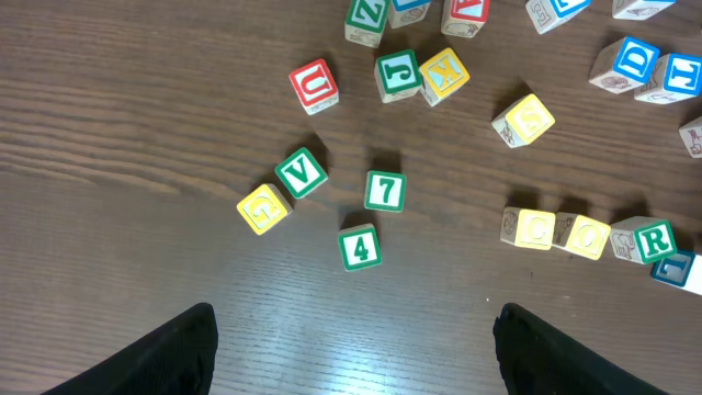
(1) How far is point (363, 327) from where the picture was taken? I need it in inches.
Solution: I'd say 12.4 in.
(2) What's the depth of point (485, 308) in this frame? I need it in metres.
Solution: Depth: 0.314 m.
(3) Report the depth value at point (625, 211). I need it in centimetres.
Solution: Estimated at 31.3 cm.
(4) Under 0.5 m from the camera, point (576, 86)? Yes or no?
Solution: yes
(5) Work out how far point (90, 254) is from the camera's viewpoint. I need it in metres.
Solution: Estimated at 0.309 m.
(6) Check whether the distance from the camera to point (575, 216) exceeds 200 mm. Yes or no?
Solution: yes
